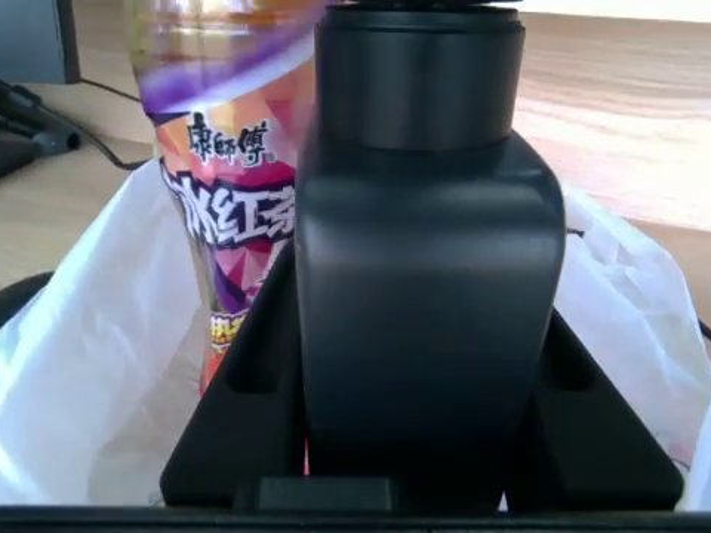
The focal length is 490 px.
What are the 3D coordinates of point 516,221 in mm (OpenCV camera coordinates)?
(20, -5, 59)

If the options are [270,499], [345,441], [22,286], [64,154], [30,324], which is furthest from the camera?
[64,154]

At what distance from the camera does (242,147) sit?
0.127 meters

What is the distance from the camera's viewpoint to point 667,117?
1.190 ft

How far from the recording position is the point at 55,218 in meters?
0.391

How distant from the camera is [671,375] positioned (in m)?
0.194

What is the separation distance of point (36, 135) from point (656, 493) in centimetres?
57.4

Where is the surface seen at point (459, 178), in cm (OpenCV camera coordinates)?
(1.3, -1.1, 6.1)

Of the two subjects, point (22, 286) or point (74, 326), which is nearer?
point (74, 326)

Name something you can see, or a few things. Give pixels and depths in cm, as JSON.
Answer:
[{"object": "pump bottle", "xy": [419, 221], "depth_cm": 5.9}, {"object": "bag", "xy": [49, 385], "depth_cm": 15.5}]

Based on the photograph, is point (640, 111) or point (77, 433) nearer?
point (77, 433)

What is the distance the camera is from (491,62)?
0.062 meters

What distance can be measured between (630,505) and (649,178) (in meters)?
0.395

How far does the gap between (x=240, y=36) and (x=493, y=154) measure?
80 millimetres

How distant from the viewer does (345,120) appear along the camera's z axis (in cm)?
6.8

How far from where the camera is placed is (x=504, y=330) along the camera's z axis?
0.066 m

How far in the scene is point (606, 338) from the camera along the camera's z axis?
0.217 metres
